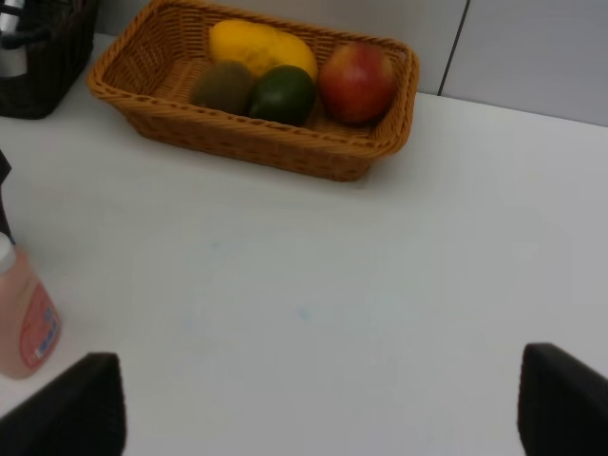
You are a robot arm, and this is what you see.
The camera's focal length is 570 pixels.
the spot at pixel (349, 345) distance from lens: 0.438 meters.
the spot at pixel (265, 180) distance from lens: 0.555 meters.
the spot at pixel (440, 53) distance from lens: 0.645 meters.
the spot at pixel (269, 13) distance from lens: 0.652 meters.
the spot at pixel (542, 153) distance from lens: 0.628 meters.
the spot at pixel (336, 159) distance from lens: 0.525 meters.
